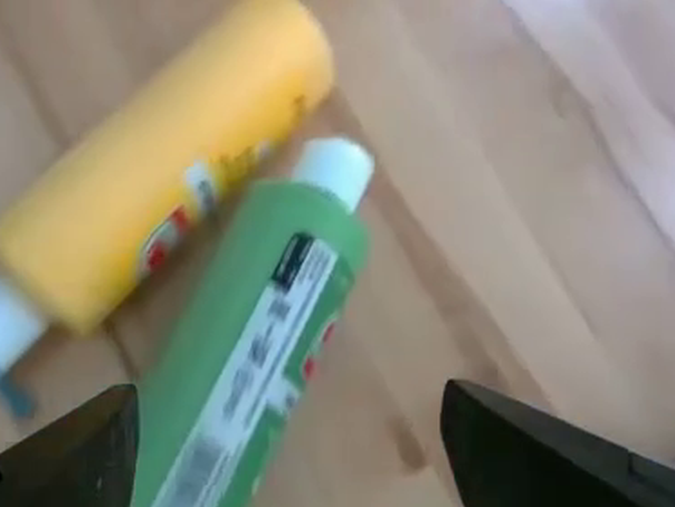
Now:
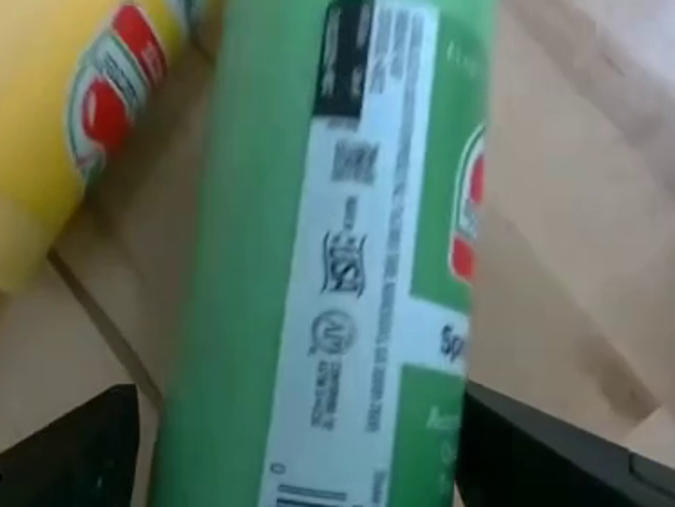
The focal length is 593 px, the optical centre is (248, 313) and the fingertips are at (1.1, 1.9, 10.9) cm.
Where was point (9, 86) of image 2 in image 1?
[117, 238]
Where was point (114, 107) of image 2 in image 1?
[161, 252]
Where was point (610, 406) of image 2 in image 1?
[400, 456]
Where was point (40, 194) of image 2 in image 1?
[118, 290]
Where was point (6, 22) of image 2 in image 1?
[121, 209]
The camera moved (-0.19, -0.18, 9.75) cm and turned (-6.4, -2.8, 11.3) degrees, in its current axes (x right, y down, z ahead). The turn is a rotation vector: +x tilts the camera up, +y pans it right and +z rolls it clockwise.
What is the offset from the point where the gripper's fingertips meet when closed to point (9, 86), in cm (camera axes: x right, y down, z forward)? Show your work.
Match in image 1: (117, 238)
Lens distortion: small
Corrected for the turn = (117, 238) rotated by (6.4, 2.8, -11.3) degrees = (126, 196)
Disparity in x = 126 - 9 = 117 px
Pixels from centre = 126 - 248 = -122 px
Depth = (focal length · move right - pixels from centre · move ahead) / disparity = (593 · (-0.19) - (-122) · 9.75) / 117 = (-112.67 - (-1189.5)) / 117 = 1076.83 / 117 = 9.2 cm
Right of the camera = (x - centre x) · depth / focal length = (9 - 248) · 9.2 / 593 = -3.7 cm
Down from the camera = (y - centre y) · depth / focal length = (86 - 313) · 9.2 / 593 = -3.5 cm
Offset = (right, down, depth) - fingertips = (-3.7, -3.5, 9.2) - (1.1, 1.9, 10.9) = (-4.8, -5.4, -1.7) cm
Is that point where the fingertips would close? no
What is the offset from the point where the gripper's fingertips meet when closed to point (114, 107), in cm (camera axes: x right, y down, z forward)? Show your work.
Match in image 1: (161, 252)
Lens distortion: small
Corrected for the turn = (161, 252) rotated by (6.4, 2.8, -11.3) degrees = (172, 201)
Disparity in y = 201 - 107 = 94 px
Pixels from centre = 201 - 313 = -112 px
Depth = (focal length · move down - pixels from centre · move ahead) / disparity = (593 · (-0.18) - (-112) · 9.75) / 94 = (-106.74 - (-1092)) / 94 = 985.26 / 94 = 10.5 cm
Right of the camera = (x - centre x) · depth / focal length = (114 - 248) · 10.5 / 593 = -2.4 cm
Down from the camera = (y - centre y) · depth / focal length = (107 - 313) · 10.5 / 593 = -3.6 cm
Offset = (right, down, depth) - fingertips = (-2.4, -3.6, 10.5) - (1.1, 1.9, 10.9) = (-3.5, -5.5, -0.4) cm
Is that point where the fingertips would close? no
